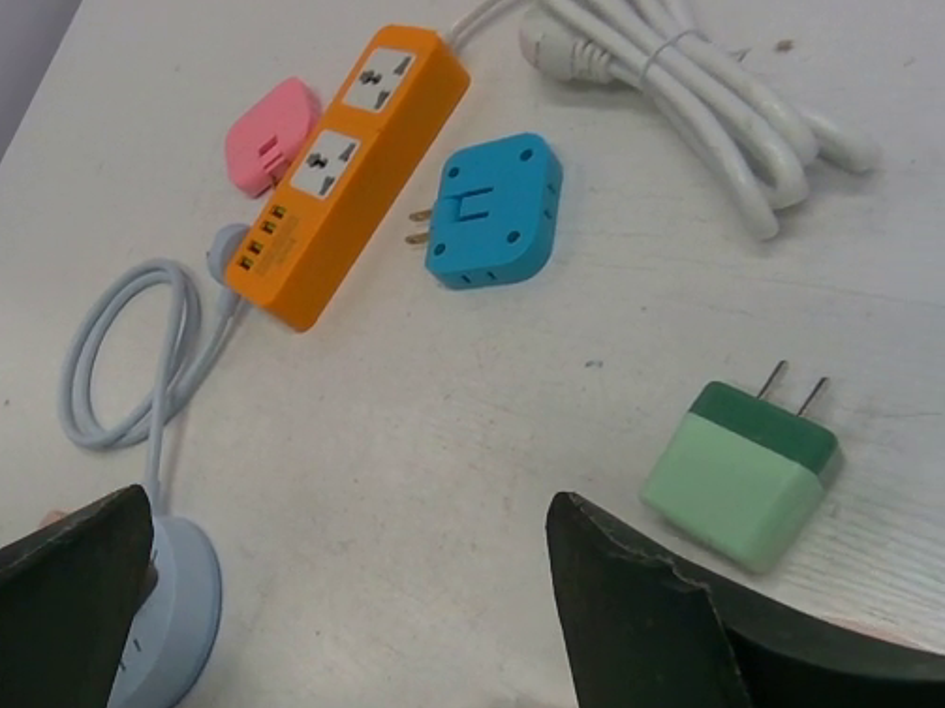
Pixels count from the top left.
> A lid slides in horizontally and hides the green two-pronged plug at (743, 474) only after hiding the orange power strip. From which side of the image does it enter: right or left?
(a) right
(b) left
b
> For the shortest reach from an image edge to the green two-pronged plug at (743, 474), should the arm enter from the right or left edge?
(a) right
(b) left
a
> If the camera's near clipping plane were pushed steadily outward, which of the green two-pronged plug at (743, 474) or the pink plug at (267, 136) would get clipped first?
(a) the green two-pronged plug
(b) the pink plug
a
